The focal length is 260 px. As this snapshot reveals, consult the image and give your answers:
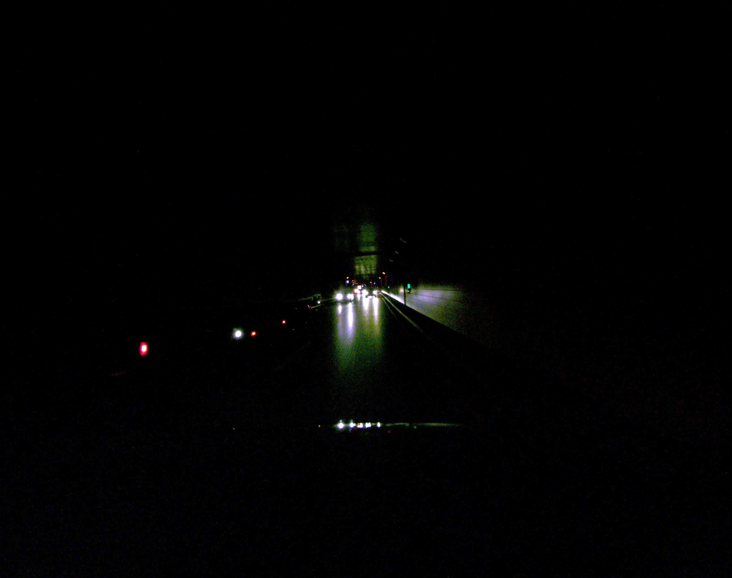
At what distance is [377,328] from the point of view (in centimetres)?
1065

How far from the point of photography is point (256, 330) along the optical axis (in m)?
5.42

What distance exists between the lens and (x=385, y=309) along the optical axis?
62.0 feet

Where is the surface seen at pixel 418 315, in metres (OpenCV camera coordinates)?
(2.57, 1.21, 12.92)

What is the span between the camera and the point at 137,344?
2.58 meters

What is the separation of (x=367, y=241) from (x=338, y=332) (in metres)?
8.06

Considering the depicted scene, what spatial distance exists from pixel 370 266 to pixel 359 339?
93.8ft

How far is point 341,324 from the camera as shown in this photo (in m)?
12.1

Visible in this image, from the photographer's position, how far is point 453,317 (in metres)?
7.53

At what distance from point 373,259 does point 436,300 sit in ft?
61.0

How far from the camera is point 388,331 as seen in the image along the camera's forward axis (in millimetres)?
9624

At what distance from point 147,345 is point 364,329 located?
309 inches

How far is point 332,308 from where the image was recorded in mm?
22500

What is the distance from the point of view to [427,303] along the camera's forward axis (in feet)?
36.3

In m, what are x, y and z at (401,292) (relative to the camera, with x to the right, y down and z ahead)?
(2.93, 0.03, 21.98)

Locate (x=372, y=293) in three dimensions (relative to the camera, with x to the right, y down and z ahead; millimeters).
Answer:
(902, 325, 43243)
